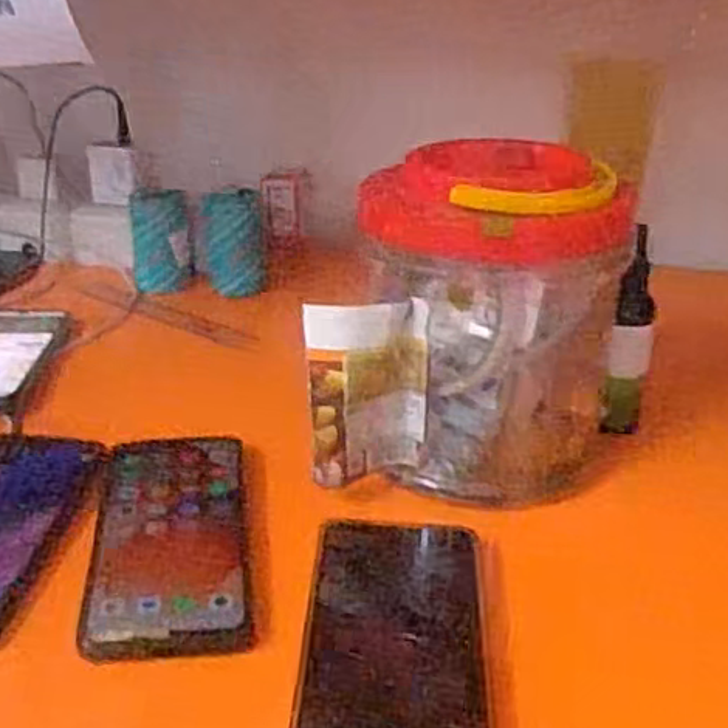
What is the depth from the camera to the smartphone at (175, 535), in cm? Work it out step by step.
Edge pixels: (164, 439), (164, 658)
Real span across the view ≈ 11.4 cm
Apparent span = 658 - 439 = 219 px
Focal length ≈ 930 px
Depth = focal length · real span / apparent span = 930 · 11.4 / 219 = 48.4 cm
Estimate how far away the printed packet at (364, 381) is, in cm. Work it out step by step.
Edge pixels: (355, 304), (355, 482)
Real span across the view ≈ 9.6 cm
Apparent span = 482 - 304 = 178 px
Depth = focal length · real span / apparent span = 930 · 9.6 / 178 = 50.2 cm
